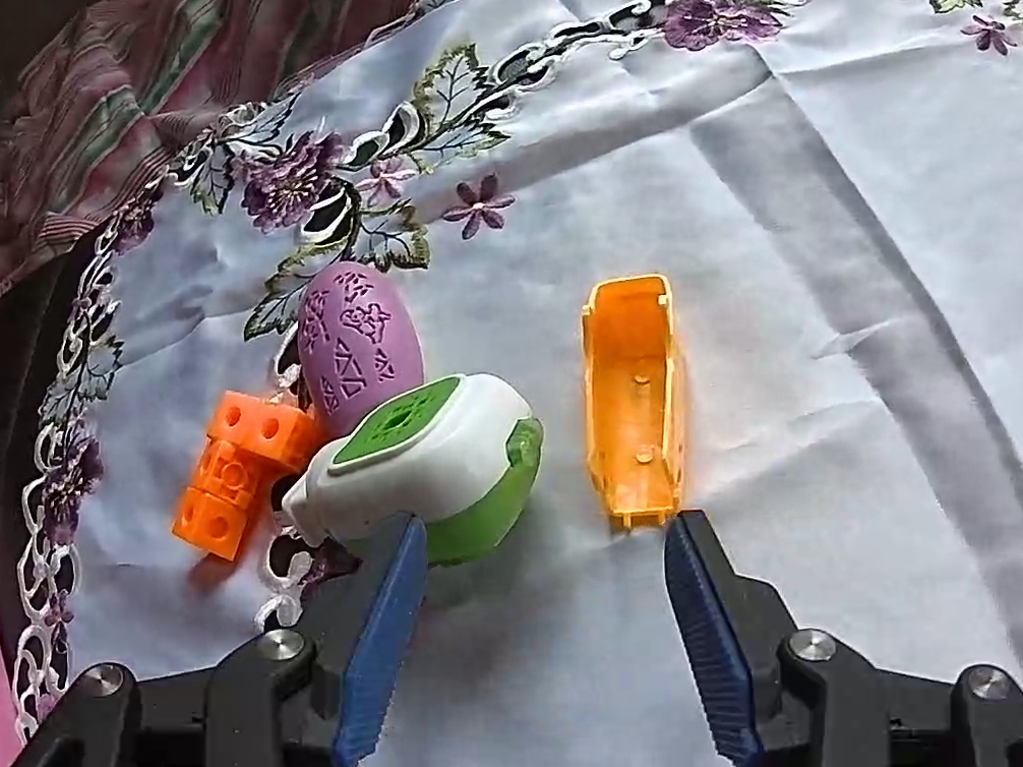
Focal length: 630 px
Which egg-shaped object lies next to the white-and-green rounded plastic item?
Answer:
The purple patterned egg
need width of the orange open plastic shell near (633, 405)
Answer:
1.1 inches.
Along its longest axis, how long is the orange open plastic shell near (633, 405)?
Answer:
3.0 inches.
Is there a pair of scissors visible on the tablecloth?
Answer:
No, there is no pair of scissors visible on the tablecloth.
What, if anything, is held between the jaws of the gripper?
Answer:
Nothing; the jaws are open
